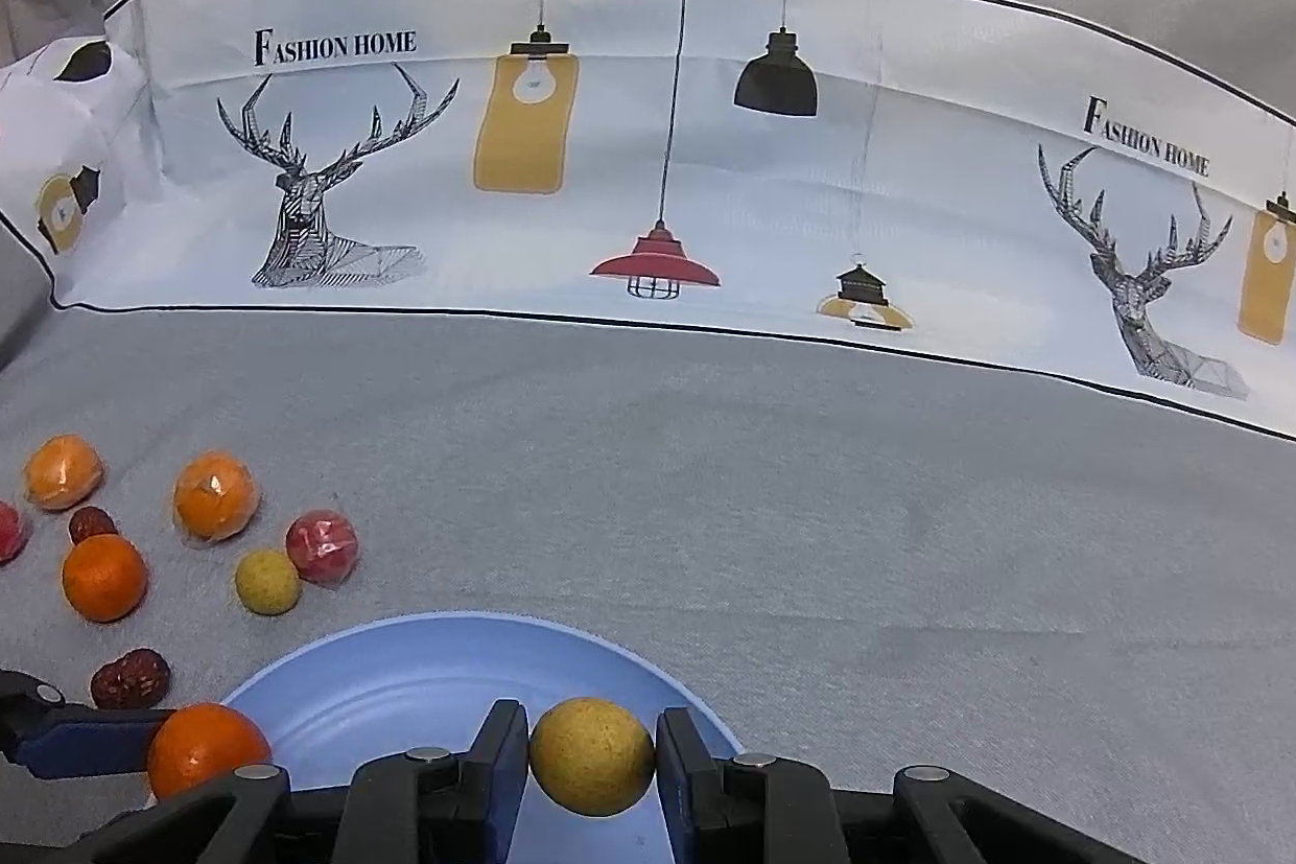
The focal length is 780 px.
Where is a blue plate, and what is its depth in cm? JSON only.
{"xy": [370, 691], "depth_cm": 25.9}
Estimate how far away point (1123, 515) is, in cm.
34.1
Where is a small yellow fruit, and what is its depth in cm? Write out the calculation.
Pixel: (590, 747)
Endpoints: (591, 698), (591, 816)
Apparent span = 816 − 698 = 118 px
Physical span ≈ 2.1 cm
Distance = focal length × physical span / apparent span = 780 × 2.1 / 118 = 13.9 cm
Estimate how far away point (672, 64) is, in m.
0.45
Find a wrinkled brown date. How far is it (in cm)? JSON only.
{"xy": [132, 681], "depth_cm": 25.0}
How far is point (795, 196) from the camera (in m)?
0.48
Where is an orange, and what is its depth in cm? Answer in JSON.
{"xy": [202, 743], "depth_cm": 17.7}
